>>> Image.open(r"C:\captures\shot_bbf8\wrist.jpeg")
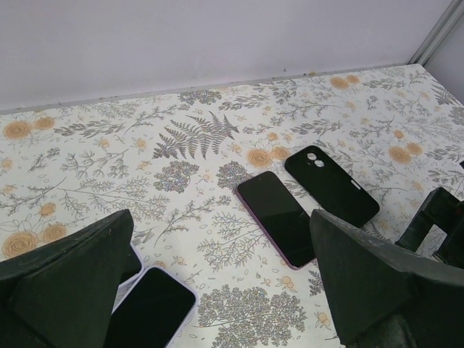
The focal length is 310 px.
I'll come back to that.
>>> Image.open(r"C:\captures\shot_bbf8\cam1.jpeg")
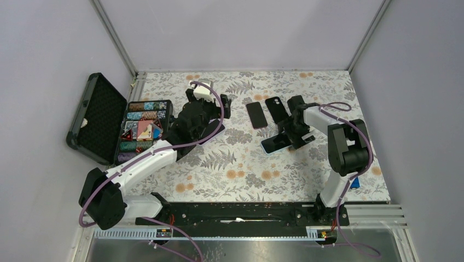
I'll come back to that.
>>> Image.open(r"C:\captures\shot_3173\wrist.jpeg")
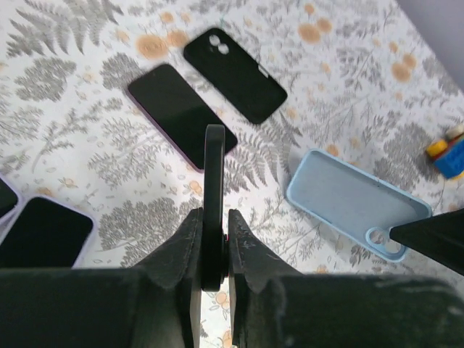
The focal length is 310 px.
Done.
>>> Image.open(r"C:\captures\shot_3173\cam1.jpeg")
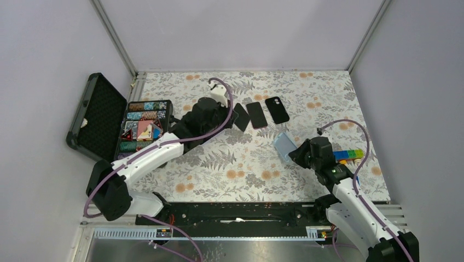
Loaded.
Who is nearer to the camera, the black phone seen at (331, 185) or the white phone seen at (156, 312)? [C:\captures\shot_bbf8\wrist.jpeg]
white phone
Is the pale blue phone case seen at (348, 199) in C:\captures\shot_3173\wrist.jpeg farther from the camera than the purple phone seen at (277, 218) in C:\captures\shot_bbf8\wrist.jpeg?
No.
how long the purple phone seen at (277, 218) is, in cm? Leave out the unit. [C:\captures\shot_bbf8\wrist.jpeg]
14.4
